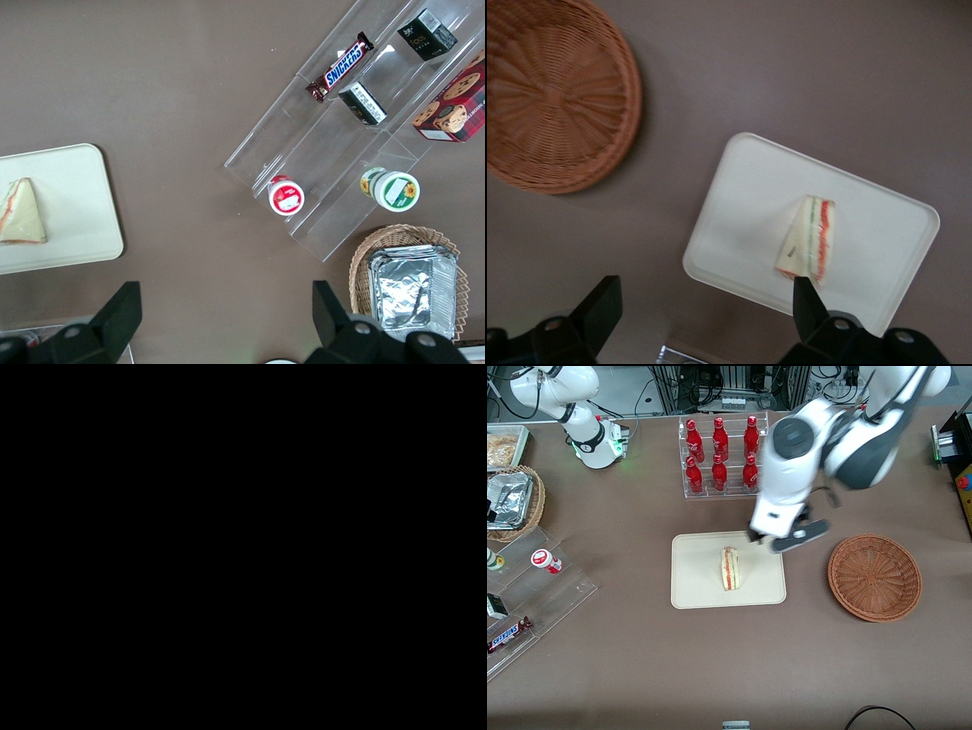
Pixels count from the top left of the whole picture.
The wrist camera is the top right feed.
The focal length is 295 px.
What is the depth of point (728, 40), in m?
0.46
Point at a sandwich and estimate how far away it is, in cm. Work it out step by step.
Position in the image: (810, 240)
Edges: (787, 233), (831, 245)
Size in the image = √((831 − 787)² + (245 − 233)²) = 46 px
Real size ≈ 7.3 cm
Distance = focal length × real size / size in the image = 295 × 7.3 / 46 = 46.8 cm
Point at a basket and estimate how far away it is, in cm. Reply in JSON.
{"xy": [551, 91], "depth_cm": 46.1}
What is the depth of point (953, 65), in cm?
46.0
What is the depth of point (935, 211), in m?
0.49
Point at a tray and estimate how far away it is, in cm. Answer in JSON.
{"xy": [737, 226], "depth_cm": 50.2}
